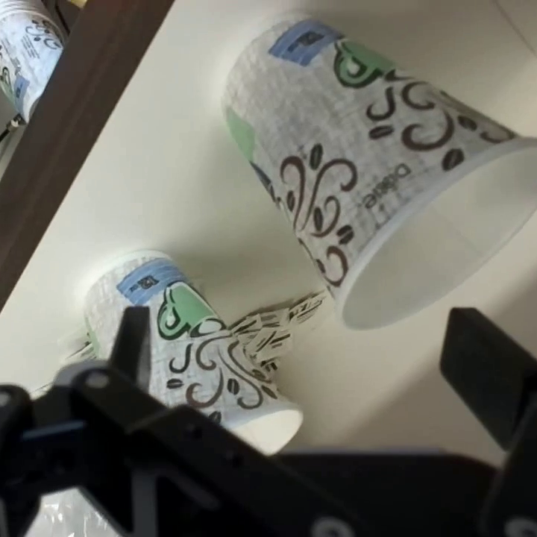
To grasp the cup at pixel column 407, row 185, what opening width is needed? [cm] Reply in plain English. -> The cup at pixel column 407, row 185 measures 7.2 cm across.
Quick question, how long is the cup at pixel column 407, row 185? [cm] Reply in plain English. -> The true length of the cup at pixel column 407, row 185, not its pixel size, is 11.8 cm.
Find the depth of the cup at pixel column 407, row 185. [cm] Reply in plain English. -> The range from the camera to the cup at pixel column 407, row 185 is 16.1 cm.
